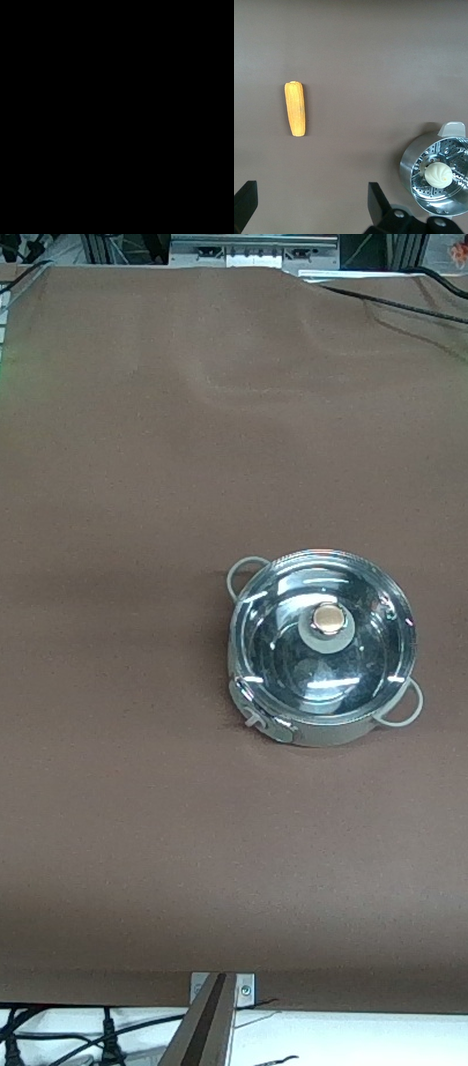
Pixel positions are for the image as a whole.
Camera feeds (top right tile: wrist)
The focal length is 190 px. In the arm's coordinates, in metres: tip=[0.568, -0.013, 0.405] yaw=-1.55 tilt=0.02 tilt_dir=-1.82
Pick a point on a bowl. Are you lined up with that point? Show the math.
Bowl: at (413, 161)
Where the gripper would land: (319, 121)
Error right in the image ≈ 0.260 m
Error up in the image ≈ -0.106 m
Image right, in the arm's axes = (cos(yaw), sin(yaw)) = (cos(-1.55), sin(-1.55)) = (0.021, -1.000)
Image up, in the arm's axes = (-sin(yaw), cos(yaw)) = (1.000, 0.021)
Move = error right × image right + error up × image up = 0.260 × (0.021, -1.000) + (-0.106) × (1.000, 0.021) = (-0.101, -0.262) m
Target = tip + move = (0.568, -0.013) + (-0.101, -0.262) = (0.467, -0.275) m
Distance to move = √((-0.101)² + (-0.262)²) = 0.281 m
Lined up (within 0.02 m)? 0.281 ≥ 0.02, so no
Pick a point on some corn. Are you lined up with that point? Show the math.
Corn: at (296, 108)
Where the gripper would land: (319, 121)
Error right in the image ≈ -0.061 m
Error up in the image ≈ 0.041 m
Image right, in the arm's axes = (cos(yaw), sin(yaw)) = (cos(-1.55), sin(-1.55)) = (0.021, -1.000)
Image up, in the arm's axes = (-sin(yaw), cos(yaw)) = (1.000, 0.021)
Move = error right × image right + error up × image up = -0.061 × (0.021, -1.000) + 0.041 × (1.000, 0.021) = (0.040, 0.062) m
Target = tip + move = (0.568, -0.013) + (0.040, 0.062) = (0.608, 0.049) m
Distance to move = √(0.040² + 0.062²) = 0.074 m
Lined up (within 0.02 m)? 0.074 ≥ 0.02, so no
